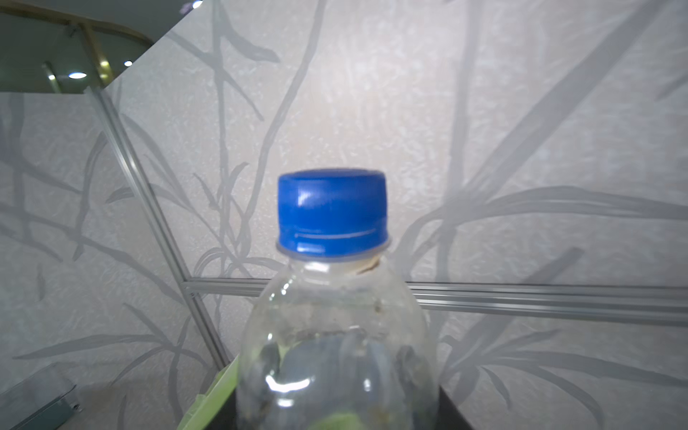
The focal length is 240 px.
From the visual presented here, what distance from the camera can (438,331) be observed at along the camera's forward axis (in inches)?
18.46

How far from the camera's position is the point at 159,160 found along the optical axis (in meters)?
0.643

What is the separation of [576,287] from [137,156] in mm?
984

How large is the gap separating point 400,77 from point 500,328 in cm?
41.6

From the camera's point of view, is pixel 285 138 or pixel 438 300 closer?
pixel 438 300

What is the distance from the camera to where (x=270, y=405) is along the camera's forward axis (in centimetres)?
6.9

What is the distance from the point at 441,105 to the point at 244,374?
1.208 ft

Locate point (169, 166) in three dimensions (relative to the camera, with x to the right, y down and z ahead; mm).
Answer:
(-433, -124, 635)

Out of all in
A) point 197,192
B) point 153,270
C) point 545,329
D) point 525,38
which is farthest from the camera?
point 153,270

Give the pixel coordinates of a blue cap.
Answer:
(332, 212)

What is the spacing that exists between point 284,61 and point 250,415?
0.456 metres

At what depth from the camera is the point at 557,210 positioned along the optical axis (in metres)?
0.323

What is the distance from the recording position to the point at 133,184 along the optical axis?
683 millimetres

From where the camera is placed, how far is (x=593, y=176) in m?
0.295

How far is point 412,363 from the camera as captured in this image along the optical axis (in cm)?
7.8

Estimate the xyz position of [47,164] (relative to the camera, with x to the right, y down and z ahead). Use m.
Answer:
(-0.660, -0.113, 0.555)

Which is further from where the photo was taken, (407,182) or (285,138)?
(285,138)

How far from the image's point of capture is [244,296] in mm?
695
